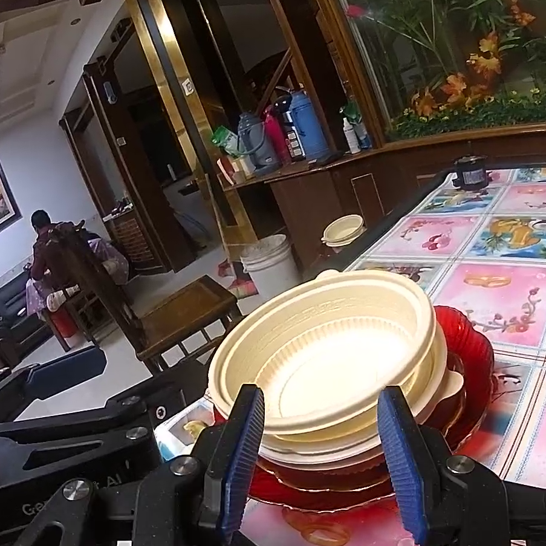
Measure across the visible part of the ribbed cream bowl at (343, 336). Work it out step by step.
Actual size: about 14.1 cm
Edges: (209, 395), (432, 310)
Apparent size = sqrt((432 - 209)^2 + (395 - 310)^2) = 239 px
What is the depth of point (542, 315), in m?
0.29
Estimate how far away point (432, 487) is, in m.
0.07
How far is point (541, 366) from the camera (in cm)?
24.5
